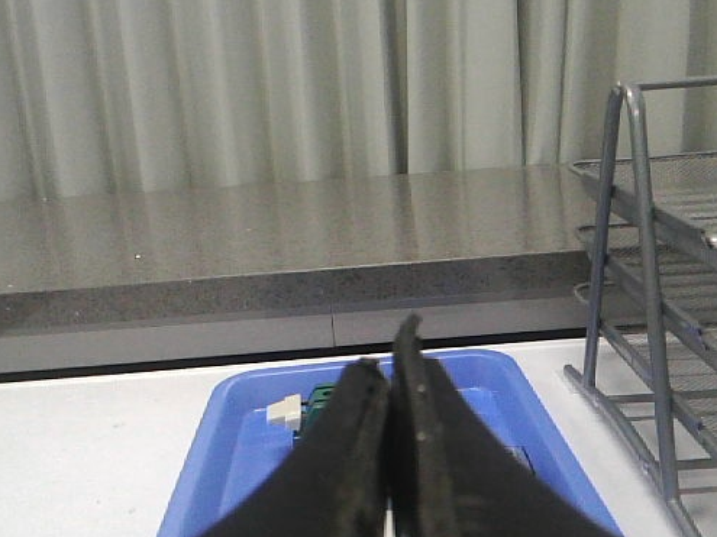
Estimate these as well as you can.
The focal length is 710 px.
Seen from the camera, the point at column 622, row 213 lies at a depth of 51.1 centimetres.
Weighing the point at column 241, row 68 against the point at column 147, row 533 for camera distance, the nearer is the point at column 147, row 533.
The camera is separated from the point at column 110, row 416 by 66.0 centimetres.
